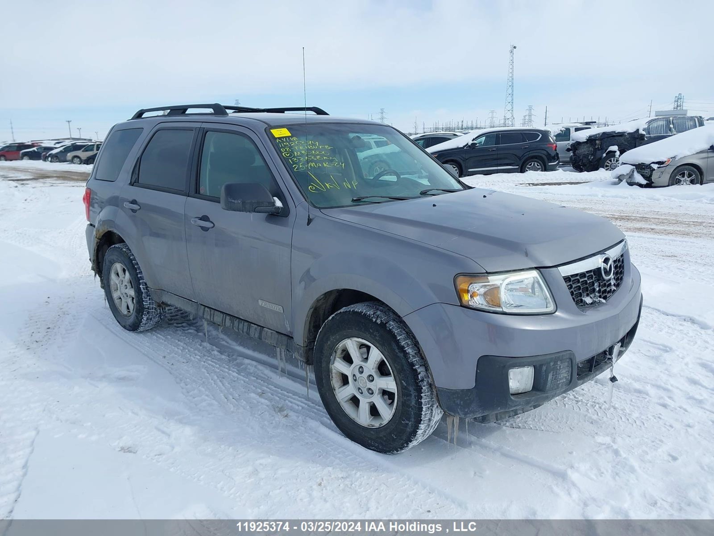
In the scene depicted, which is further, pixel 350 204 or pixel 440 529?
pixel 350 204

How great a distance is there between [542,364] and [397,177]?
183cm

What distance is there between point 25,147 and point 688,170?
49690 millimetres

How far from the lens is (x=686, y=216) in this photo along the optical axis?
9.70m

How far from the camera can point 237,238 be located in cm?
378

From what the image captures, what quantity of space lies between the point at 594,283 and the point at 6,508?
10.6 ft

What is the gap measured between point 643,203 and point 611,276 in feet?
30.5

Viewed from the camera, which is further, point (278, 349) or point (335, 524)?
point (278, 349)

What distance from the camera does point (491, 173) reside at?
18344 millimetres

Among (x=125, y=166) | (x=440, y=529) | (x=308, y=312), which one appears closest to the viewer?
(x=440, y=529)

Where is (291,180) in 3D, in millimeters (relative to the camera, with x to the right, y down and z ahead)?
(-414, -556, 3574)

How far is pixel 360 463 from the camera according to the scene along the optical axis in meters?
3.10

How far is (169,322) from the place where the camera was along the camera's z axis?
547 centimetres

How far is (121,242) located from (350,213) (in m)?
2.87

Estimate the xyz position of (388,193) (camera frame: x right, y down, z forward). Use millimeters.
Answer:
(216, -508, 3807)

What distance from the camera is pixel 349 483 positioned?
9.61 ft

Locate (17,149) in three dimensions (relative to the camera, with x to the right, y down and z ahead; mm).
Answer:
(-27945, -9737, 46156)

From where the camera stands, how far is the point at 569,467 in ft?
9.68

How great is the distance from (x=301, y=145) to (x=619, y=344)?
2346mm

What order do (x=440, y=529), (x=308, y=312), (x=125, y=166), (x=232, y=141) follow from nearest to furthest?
(x=440, y=529), (x=308, y=312), (x=232, y=141), (x=125, y=166)

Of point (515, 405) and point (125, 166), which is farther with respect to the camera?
point (125, 166)

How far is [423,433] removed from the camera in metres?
2.96

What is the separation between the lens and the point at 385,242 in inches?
118
